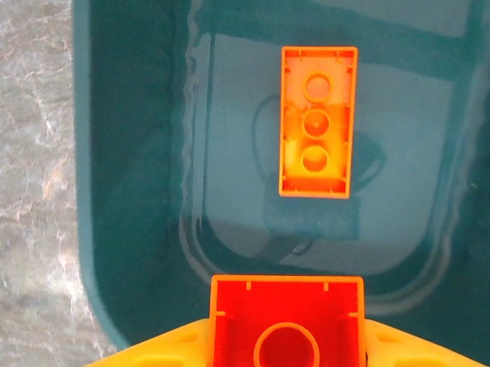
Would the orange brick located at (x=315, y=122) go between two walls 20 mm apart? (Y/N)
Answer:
N.
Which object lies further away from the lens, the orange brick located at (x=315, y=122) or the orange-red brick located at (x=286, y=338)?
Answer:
orange brick
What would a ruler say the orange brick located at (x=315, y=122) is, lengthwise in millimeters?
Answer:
64
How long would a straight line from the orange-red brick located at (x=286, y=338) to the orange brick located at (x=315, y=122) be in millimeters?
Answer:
106
